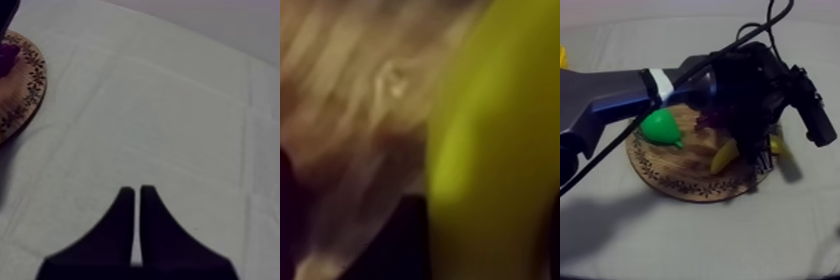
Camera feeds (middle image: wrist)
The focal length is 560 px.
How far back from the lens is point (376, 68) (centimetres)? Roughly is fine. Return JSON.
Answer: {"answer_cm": 14}
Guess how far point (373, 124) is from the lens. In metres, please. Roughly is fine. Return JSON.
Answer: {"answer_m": 0.15}
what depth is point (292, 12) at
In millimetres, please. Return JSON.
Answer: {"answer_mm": 143}
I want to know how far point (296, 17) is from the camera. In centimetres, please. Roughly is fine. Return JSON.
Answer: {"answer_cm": 14}
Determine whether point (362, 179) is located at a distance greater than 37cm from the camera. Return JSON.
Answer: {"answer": false}
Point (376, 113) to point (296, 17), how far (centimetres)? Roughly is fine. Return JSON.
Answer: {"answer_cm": 3}
